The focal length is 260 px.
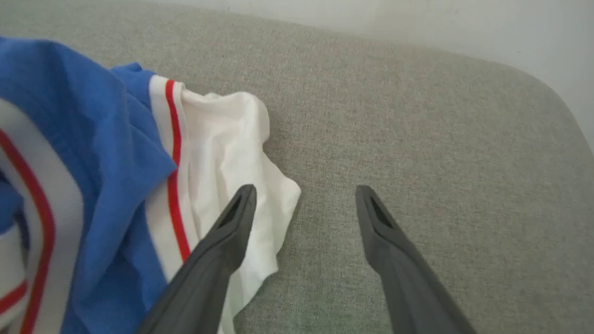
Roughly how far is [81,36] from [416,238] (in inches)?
12.73

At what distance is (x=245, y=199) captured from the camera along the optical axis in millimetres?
98

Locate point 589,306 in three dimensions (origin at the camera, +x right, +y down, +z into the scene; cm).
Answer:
(19.5, 9.4, 15.9)

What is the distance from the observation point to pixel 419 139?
20.1cm

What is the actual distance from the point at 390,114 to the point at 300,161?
0.292 feet

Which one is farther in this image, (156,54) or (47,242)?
(156,54)

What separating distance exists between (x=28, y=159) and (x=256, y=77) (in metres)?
0.157

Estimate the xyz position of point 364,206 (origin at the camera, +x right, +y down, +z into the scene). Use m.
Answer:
(0.025, 0.015, 0.097)

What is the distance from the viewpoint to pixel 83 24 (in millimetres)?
243

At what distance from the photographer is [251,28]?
25.7 centimetres

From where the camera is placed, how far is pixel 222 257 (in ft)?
0.257

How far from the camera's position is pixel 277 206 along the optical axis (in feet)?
0.481

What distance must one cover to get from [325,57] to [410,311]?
0.226m

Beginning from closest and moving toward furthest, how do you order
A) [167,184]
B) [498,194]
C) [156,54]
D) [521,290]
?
[167,184], [521,290], [498,194], [156,54]

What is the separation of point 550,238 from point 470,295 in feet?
0.284

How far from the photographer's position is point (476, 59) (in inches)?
11.08

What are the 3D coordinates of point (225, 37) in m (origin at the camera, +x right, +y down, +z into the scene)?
(-0.068, -0.122, 0.244)

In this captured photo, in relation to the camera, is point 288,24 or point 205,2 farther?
point 205,2

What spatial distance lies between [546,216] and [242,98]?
0.773 ft

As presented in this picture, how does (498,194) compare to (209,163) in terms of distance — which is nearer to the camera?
(209,163)

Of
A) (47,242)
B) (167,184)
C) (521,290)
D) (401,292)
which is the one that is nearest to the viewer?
(401,292)

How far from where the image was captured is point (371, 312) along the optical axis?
0.141 meters

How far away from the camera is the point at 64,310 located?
9.8 cm
